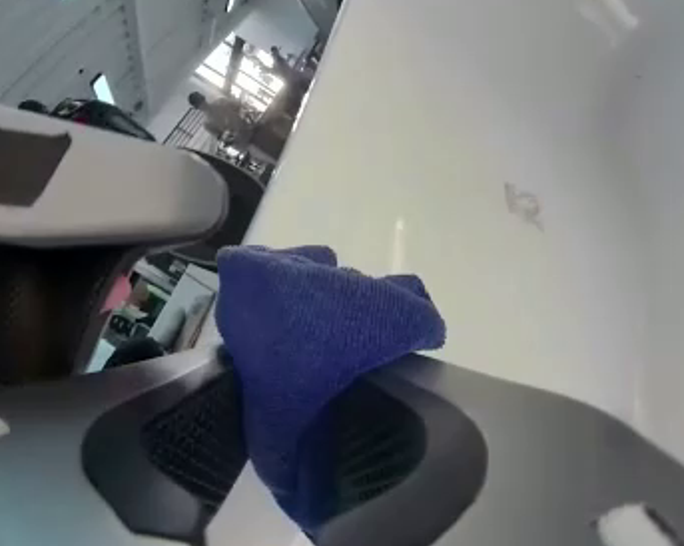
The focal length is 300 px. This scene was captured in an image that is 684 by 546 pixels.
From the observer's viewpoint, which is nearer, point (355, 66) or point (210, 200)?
point (210, 200)

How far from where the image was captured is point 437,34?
31.8cm

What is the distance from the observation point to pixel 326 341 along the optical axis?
0.086m

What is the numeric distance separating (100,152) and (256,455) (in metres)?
0.111

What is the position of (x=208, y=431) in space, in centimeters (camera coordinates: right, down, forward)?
(-3.8, 4.9, 8.4)

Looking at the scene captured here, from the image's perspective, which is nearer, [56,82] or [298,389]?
[298,389]

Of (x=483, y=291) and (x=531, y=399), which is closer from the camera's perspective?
(x=531, y=399)

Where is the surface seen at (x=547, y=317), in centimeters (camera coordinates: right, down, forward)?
(18.6, 4.8, 26.0)

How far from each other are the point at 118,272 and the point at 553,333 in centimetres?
32.1

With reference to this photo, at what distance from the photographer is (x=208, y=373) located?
84mm

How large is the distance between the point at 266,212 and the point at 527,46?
1.733 ft

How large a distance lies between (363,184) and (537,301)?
0.630ft

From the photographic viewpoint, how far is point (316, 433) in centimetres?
9.6

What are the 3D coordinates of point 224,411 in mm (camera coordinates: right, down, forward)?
(-35, 45, 90)

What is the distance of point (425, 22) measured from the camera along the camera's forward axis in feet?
1.032

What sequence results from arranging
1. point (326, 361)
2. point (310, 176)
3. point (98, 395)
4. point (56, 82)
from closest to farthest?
point (98, 395) → point (326, 361) → point (310, 176) → point (56, 82)

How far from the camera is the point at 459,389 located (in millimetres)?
75

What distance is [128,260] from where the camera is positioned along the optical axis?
0.283ft

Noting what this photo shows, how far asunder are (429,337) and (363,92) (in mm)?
232

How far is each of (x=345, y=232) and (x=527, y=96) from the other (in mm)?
382

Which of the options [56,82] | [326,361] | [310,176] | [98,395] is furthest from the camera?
[56,82]

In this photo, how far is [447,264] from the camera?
0.234m

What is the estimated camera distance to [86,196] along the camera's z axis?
58 millimetres
